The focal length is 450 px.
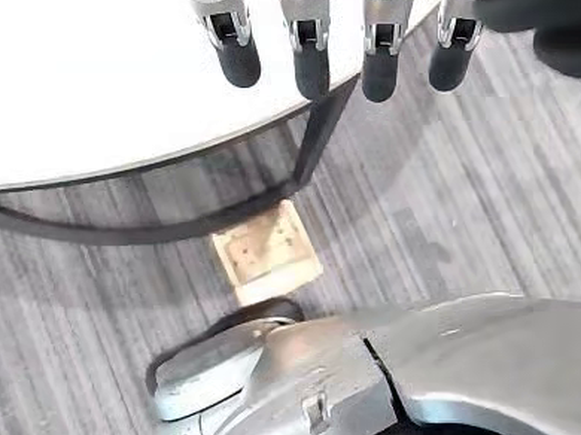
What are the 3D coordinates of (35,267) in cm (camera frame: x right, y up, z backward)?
(-29.2, -5.7, -57.4)

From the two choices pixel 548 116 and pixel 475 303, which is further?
pixel 548 116

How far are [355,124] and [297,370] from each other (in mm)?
511

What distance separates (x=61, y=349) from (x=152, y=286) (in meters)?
0.12

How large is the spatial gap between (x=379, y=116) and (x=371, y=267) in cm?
21.5

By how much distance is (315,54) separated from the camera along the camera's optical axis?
0.533 ft

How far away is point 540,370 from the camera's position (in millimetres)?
90

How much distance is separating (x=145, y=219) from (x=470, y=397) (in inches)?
21.39

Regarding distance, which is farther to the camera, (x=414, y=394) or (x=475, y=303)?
(x=475, y=303)

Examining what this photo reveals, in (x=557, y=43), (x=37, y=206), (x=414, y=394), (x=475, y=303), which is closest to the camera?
(x=557, y=43)

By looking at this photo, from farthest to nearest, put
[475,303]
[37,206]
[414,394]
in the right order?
1. [37,206]
2. [475,303]
3. [414,394]

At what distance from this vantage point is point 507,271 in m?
0.60

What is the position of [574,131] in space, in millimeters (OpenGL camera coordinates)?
(439, 133, -641)

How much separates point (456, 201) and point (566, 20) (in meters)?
0.58

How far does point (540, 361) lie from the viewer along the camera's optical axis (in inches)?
3.66

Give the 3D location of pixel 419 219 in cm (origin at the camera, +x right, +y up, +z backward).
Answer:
(18.0, -0.3, -60.8)

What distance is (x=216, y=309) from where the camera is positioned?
0.58 metres

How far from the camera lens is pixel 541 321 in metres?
0.11

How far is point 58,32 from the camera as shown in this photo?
0.27 meters

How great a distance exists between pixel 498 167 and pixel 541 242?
12.5 centimetres

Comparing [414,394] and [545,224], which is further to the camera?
[545,224]

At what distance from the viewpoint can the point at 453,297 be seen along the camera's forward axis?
1.936 ft

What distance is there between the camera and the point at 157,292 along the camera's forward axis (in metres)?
0.58
